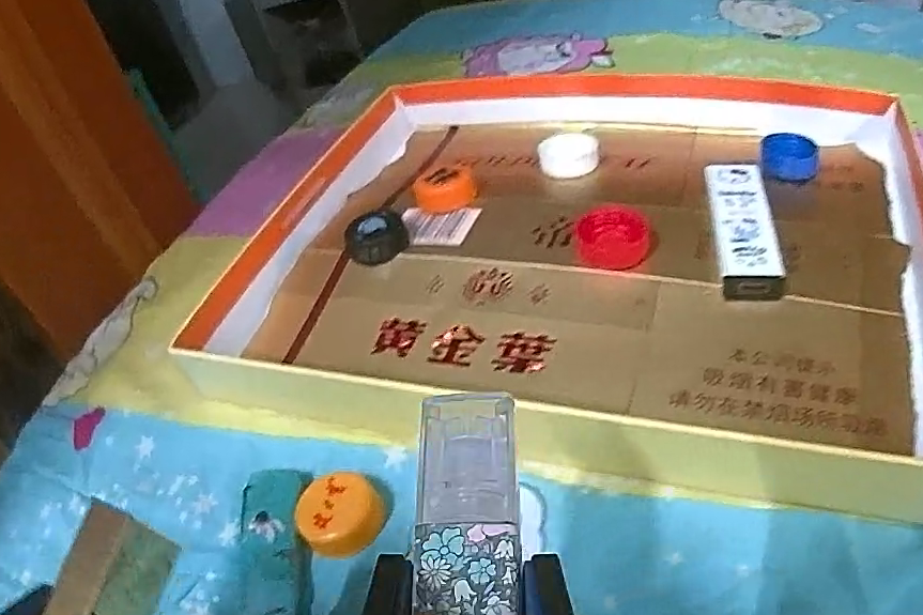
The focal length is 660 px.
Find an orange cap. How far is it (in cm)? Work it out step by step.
Location: (338, 512)
Edge pixels: (307, 542), (373, 485)
Span in the image = √((373 − 307)² + (542 − 485)²) = 87 px
True span ≈ 3.0 cm
Distance from the camera = focal length × true span / span in the image = 660 × 3.0 / 87 = 22.8 cm
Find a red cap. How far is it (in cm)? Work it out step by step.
Location: (612, 237)
Edge pixels: (575, 237), (651, 237)
Span in the image = 651 − 575 = 76 px
True span ≈ 3.1 cm
Distance from the camera = focal length × true span / span in the image = 660 × 3.1 / 76 = 26.9 cm
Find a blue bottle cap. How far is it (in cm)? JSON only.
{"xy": [790, 155], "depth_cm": 27.4}
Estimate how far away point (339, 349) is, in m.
0.280
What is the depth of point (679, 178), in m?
0.299
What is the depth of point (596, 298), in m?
0.257
